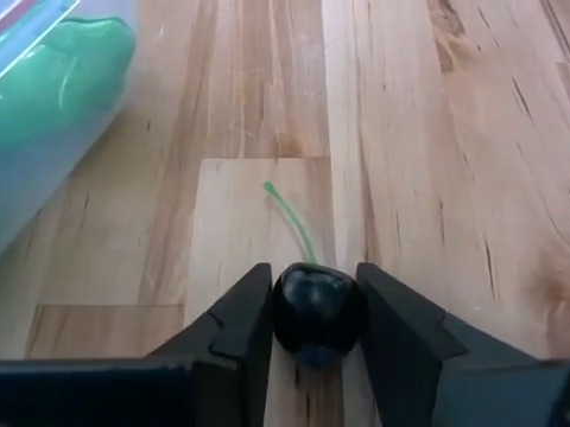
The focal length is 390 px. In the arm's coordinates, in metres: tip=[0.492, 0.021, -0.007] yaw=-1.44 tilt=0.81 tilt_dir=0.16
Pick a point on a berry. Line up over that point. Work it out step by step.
Berry: pixel (317, 311)
Going straight down, the gripper lands at: (321, 284)
Gap right in the image ≈ -0.003 m
Gap up in the image ≈ -0.012 m
Image right, in the arm's axes = (cos(yaw), sin(yaw)) = (cos(-1.44), sin(-1.44)) = (0.130, -0.991)
Image up, in the arm's axes = (-sin(yaw), cos(yaw)) = (0.991, 0.130)
Move = gap right * image right + gap up * image up = -0.003 * (0.130, -0.991) + (-0.012) * (0.991, 0.130) = (-0.012, 0.001) m
Goal = tip + move = (0.492, 0.021) + (-0.012, 0.001) = (0.480, 0.022) m
Distance to move = sqrt((-0.012)^2 + 0.001^2) = 0.012 m
Lined up before moving (within 0.02 m)? 0.012 < 0.02, so yes
